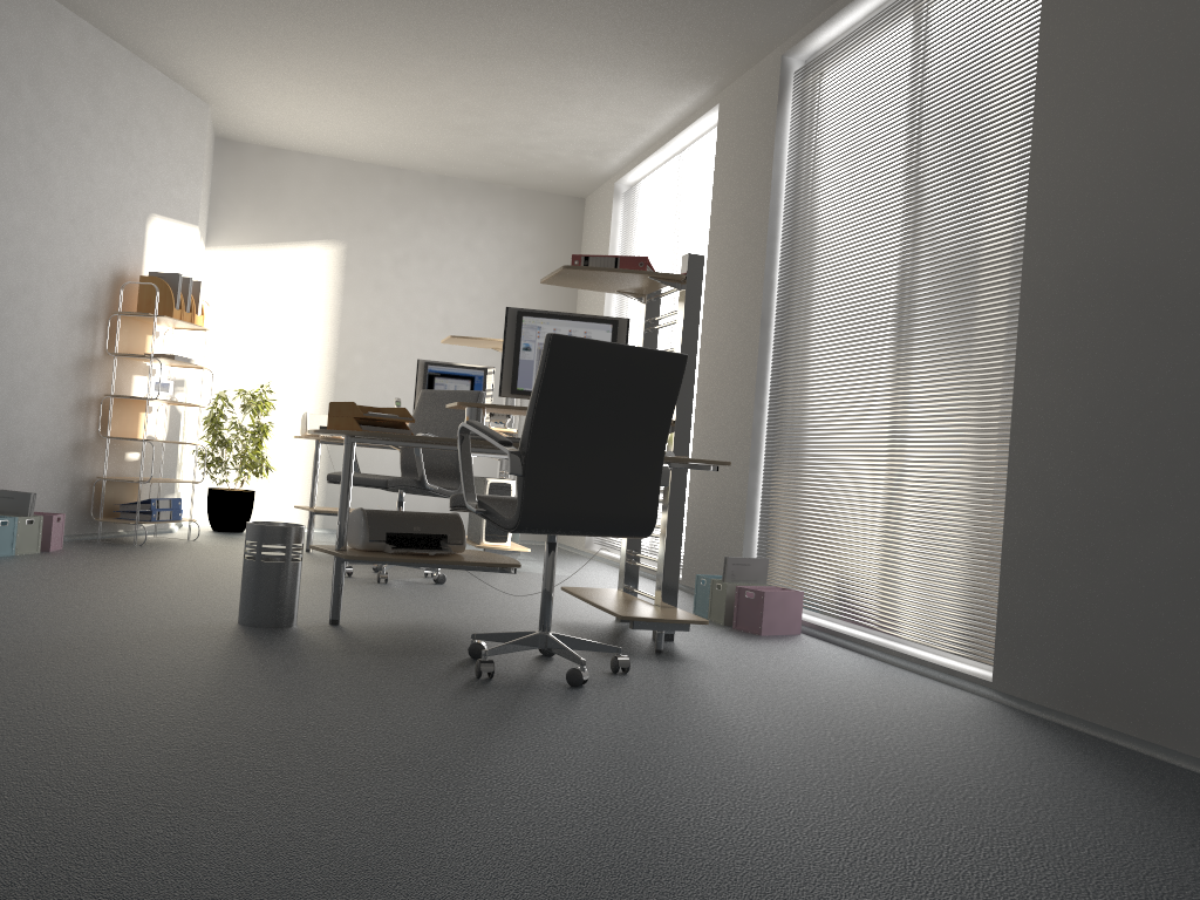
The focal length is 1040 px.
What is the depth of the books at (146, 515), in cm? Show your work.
Edge pixels: (118, 516), (181, 515)
Physical size ≈ 39.4 cm
Apparent size = sqrt((181 - 118)^2 + (516 - 515)^2) = 63 px
Distance = focal length * physical size / apparent size = 1040 * 39.4 / 63 = 650.4 cm
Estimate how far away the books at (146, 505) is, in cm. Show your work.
Edge pixels: (119, 505), (181, 504)
Physical size ≈ 38.7 cm
Apparent size = sqrt((181 - 119)^2 + (505 - 504)^2) = 62 px
Distance = focal length * physical size / apparent size = 1040 * 38.7 / 62 = 649.2 cm
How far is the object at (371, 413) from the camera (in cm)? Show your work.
Edge pixels: (328, 414), (411, 414)
Physical size ≈ 33.1 cm
Apparent size = 411 - 328 = 83 px
Distance = focal length * physical size / apparent size = 1040 * 33.1 / 83 = 414.7 cm
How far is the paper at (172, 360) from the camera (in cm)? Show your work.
Edge pixels: (142, 357), (200, 364)
Physical size ≈ 36.5 cm
Apparent size = sqrt((200 - 142)^2 + (364 - 357)^2) = 58 px
Distance = focal length * physical size / apparent size = 1040 * 36.5 / 58 = 654.5 cm
